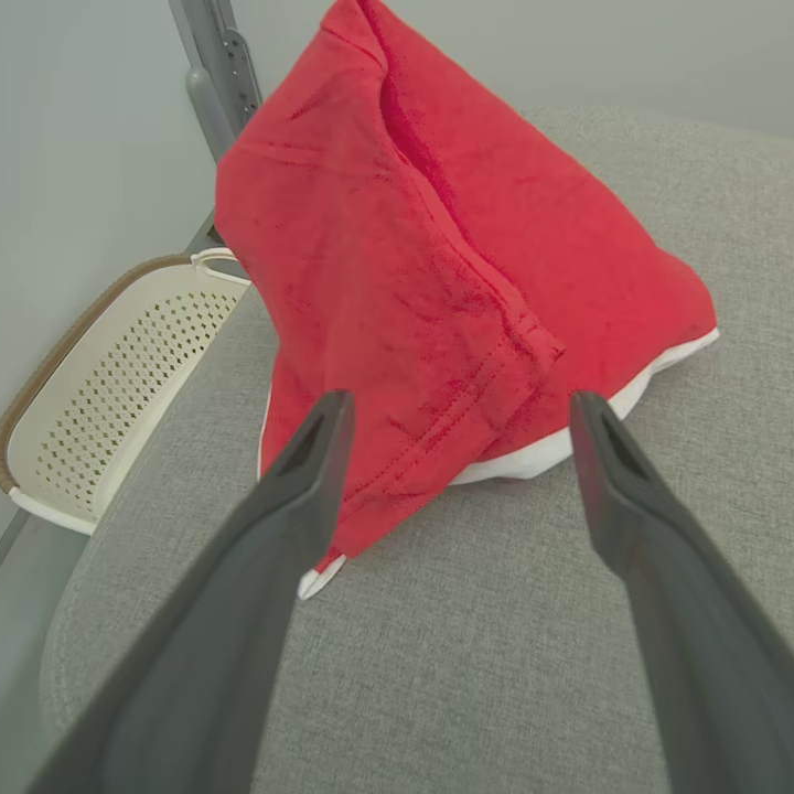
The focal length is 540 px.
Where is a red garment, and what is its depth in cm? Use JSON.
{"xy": [474, 293], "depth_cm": 16.2}
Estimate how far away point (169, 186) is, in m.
0.684
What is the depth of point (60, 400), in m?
0.547
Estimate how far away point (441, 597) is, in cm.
21.1
